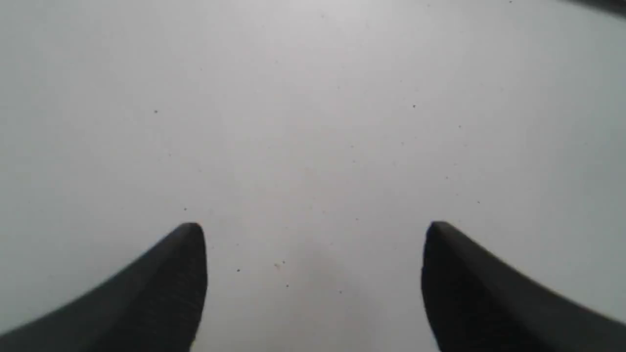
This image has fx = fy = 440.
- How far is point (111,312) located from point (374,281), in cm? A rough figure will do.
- 14 centimetres
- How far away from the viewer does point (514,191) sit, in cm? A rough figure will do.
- 20 centimetres
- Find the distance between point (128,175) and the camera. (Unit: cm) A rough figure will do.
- 17 centimetres
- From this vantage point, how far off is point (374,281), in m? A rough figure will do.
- 0.19 metres
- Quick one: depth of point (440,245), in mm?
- 106 millimetres
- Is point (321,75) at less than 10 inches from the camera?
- yes
